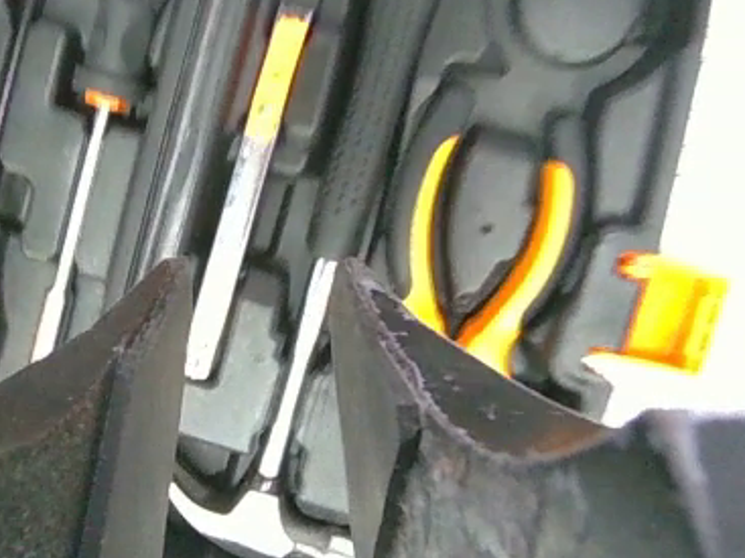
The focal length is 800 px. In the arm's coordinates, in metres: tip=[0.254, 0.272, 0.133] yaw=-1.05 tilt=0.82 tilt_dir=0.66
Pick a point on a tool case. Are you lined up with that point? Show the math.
Tool case: pixel (565, 15)
Going straight down, the gripper lands at: (316, 211)
Error right in the image ≈ 0.080 m
Error up in the image ≈ 0.063 m
Image right, in the arm's axes = (cos(yaw), sin(yaw)) = (cos(-1.05), sin(-1.05)) = (0.498, -0.867)
Image up, in the arm's axes = (-sin(yaw), cos(yaw)) = (0.867, 0.498)
Move = error right × image right + error up × image up = 0.080 × (0.498, -0.867) + 0.063 × (0.867, 0.498) = (0.094, -0.038) m
Goal = tip + move = (0.254, 0.272) + (0.094, -0.038) = (0.348, 0.234) m
Length of the move = √(0.094² + (-0.038)²) = 0.101 m
Lined up (within 0.02 m)? 0.101 ≥ 0.02, so no
